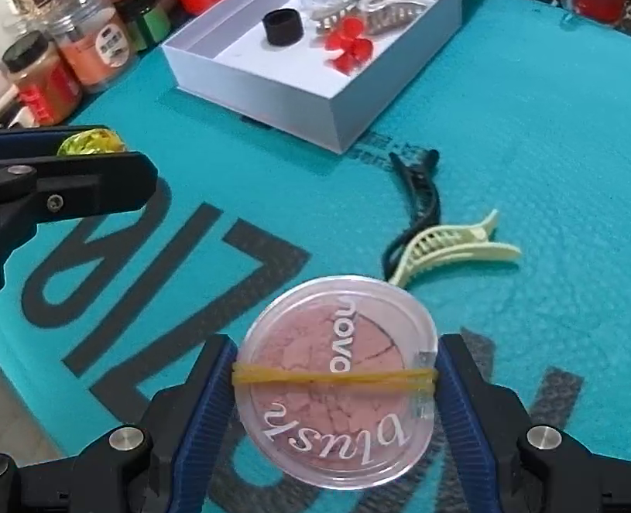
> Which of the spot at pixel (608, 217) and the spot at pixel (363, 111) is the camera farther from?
spot at pixel (363, 111)
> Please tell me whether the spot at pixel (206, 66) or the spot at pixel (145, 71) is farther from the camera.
spot at pixel (145, 71)
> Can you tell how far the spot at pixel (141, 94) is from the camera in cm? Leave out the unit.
48.7
